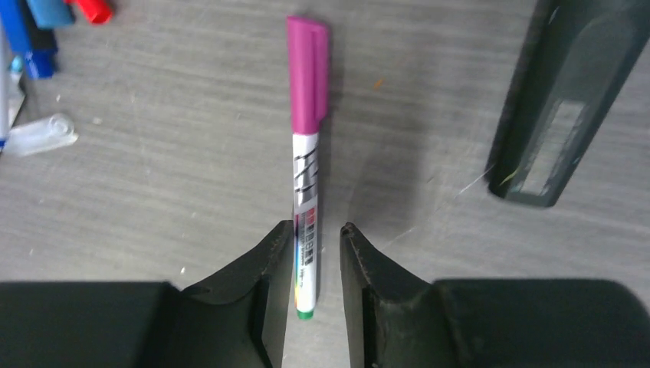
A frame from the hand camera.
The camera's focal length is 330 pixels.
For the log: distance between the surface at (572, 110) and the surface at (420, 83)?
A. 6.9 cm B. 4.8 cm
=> B. 4.8 cm
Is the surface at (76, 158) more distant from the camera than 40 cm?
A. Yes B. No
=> B. No
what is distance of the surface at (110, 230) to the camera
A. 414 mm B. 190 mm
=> B. 190 mm
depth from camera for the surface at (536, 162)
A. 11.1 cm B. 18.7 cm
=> A. 11.1 cm
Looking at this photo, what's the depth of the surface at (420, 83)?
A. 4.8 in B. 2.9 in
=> A. 4.8 in
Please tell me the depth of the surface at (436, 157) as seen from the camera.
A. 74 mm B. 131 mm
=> B. 131 mm
